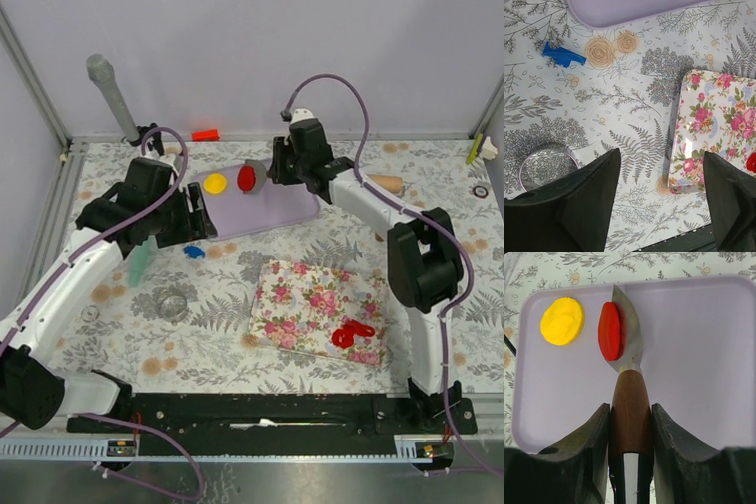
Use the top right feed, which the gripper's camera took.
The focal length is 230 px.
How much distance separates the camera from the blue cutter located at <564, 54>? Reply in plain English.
About 10.3 inches.
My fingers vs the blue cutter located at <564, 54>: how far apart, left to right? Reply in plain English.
Maybe 4.5 inches to the left.
